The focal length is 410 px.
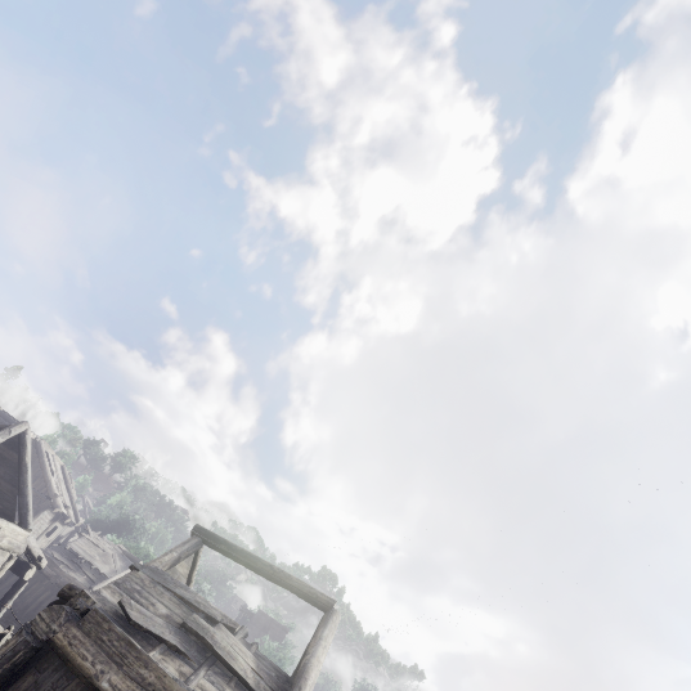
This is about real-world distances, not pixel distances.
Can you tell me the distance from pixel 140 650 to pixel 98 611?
1138mm

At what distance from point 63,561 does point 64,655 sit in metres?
25.9

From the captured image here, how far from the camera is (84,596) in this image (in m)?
8.02

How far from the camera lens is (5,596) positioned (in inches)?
657

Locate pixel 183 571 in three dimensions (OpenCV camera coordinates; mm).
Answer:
(-5034, 7111, 12543)

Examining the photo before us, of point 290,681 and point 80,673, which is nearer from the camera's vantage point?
point 80,673

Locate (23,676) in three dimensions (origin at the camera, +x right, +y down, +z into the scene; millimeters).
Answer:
(-5587, 5785, 6973)

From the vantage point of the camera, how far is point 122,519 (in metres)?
45.7

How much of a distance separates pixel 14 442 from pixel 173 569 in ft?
41.2

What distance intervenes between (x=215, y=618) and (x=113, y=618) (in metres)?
2.25

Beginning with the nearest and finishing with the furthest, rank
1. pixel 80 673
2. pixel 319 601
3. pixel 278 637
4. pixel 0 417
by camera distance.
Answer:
pixel 80 673 → pixel 319 601 → pixel 0 417 → pixel 278 637

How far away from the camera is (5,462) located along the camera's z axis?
18173mm

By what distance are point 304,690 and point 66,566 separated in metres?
27.1

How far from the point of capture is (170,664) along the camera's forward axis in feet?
24.7

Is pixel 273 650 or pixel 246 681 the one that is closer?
pixel 246 681

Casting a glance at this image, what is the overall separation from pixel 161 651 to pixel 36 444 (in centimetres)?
3385

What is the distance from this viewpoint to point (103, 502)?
73.2 meters

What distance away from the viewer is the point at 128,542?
3707 centimetres

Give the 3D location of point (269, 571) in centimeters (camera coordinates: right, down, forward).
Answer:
(-231, 697, 1224)

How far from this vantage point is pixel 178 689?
7.10m

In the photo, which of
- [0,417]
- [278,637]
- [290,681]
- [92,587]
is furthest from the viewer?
[278,637]

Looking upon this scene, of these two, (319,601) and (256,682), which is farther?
(319,601)

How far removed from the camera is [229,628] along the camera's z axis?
926 centimetres
